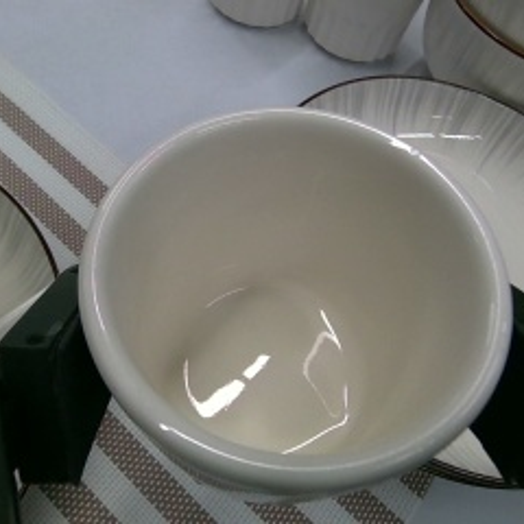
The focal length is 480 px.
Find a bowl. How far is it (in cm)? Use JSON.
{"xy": [293, 291], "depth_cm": 12.1}
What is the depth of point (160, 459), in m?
0.172
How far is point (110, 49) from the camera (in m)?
0.264
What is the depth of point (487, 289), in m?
0.075
